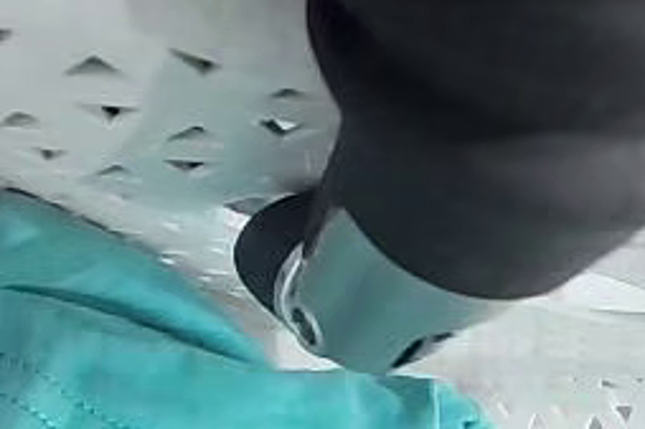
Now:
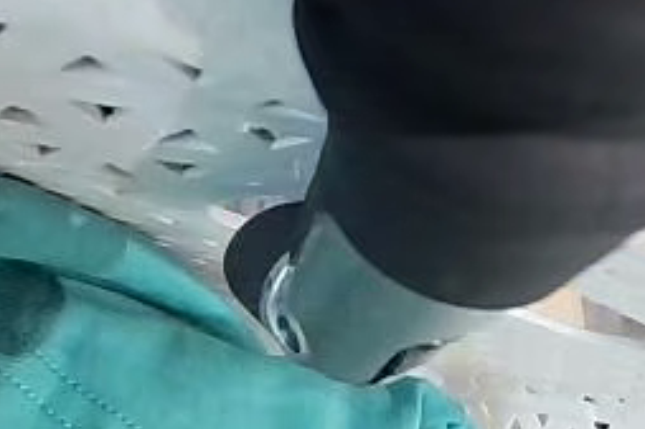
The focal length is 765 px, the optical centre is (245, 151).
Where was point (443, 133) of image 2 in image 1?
on the gripper
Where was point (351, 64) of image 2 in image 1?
on the gripper
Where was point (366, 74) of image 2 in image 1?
on the gripper
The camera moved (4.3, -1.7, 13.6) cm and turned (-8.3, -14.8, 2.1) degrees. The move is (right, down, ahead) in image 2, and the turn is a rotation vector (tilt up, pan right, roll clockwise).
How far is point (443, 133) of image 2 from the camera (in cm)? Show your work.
In image 1: it moves with the camera, so can't triangulate
Estimated depth ~ 6.5 cm
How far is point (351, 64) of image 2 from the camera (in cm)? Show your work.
In image 1: it moves with the camera, so can't triangulate
Estimated depth ~ 6.4 cm
